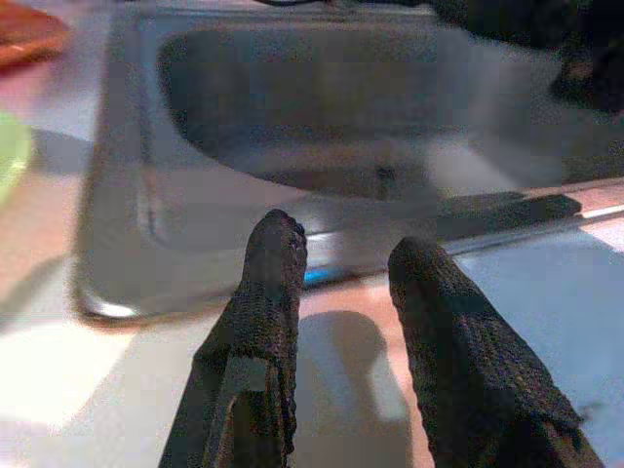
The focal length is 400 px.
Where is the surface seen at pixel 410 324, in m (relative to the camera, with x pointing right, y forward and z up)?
(0.021, 0.085, -0.019)

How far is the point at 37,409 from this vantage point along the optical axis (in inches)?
3.89

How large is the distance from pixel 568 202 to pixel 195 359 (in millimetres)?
179

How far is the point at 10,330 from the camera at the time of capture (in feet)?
0.37

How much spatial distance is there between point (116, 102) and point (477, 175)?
458 mm

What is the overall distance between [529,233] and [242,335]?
14.5 cm

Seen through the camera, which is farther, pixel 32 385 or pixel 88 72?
pixel 88 72

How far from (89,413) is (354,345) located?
7.3 centimetres

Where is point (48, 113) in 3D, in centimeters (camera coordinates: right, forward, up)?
(-14.6, 21.4, 6.9)

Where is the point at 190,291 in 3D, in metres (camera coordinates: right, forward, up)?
(-0.039, 0.125, -0.017)

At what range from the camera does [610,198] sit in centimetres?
18.3

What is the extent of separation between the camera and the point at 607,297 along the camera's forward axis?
5.83 inches

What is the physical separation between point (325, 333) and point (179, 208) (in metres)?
0.08

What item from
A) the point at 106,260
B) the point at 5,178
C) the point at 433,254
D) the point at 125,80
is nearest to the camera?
the point at 433,254

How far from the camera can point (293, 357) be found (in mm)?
70

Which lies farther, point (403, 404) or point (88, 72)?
point (88, 72)

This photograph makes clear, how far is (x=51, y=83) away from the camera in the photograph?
0.805 feet

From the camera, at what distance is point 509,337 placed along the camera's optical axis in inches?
2.58

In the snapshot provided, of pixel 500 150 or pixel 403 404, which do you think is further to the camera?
pixel 500 150

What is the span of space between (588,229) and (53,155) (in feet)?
0.82

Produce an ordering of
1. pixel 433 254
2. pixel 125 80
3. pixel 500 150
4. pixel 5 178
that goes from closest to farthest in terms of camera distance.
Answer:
1. pixel 433 254
2. pixel 5 178
3. pixel 125 80
4. pixel 500 150

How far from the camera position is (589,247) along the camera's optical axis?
17.1 cm

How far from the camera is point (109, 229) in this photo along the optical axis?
0.466 ft
